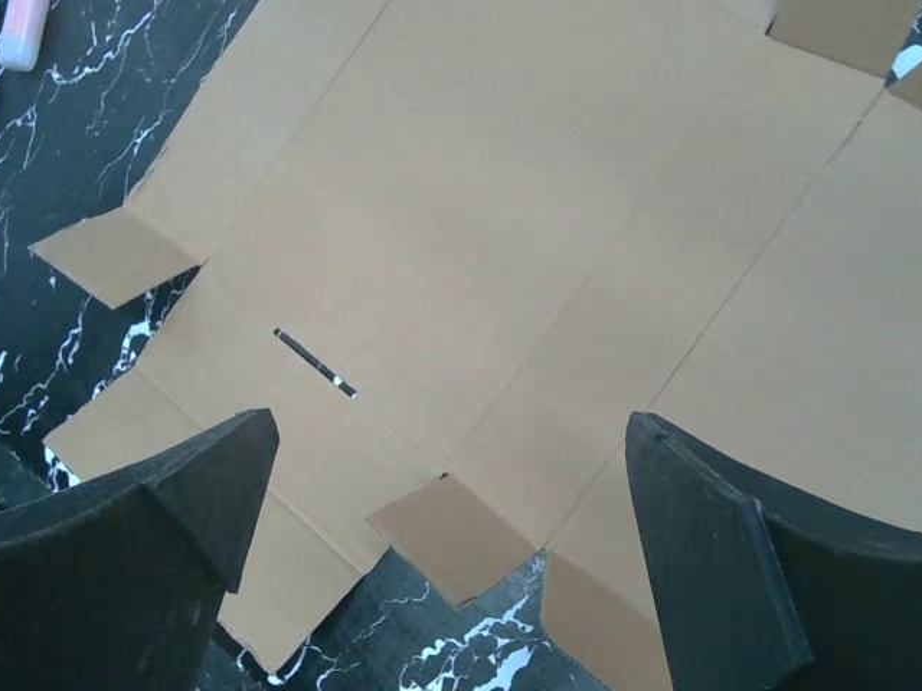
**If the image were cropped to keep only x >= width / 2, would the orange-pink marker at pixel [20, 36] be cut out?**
yes

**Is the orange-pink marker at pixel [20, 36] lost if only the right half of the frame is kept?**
yes

